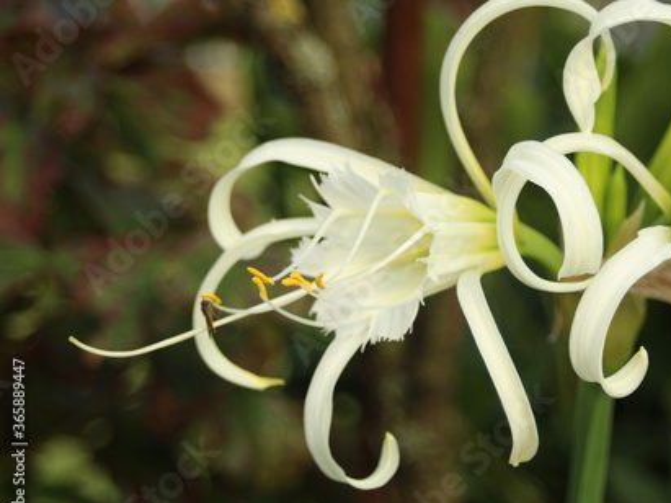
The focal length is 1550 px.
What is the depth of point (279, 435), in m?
0.52
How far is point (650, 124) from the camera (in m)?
0.56
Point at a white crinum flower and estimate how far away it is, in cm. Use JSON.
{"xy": [363, 280], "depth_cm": 37.7}
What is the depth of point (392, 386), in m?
0.52
